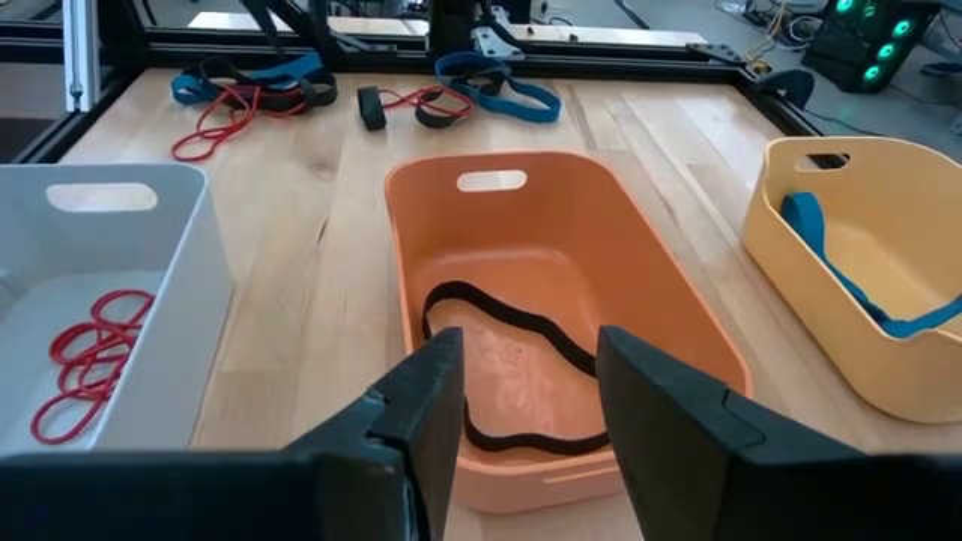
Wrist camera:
would 6 inches of forward travel leave the gripper short of the yellow basket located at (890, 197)
=> Yes.
what's the forward distance to the red-orange plastic tub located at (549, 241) from the fingertips along the gripper's axis
In inches, please.
=> 9.7 inches.
What lateral offset separates the yellow basket from the gripper's fingertips (inches)?
=> 12.3 inches to the right.
Which direction, left or right, aligns the end effector with the red-orange plastic tub?
=> Right.
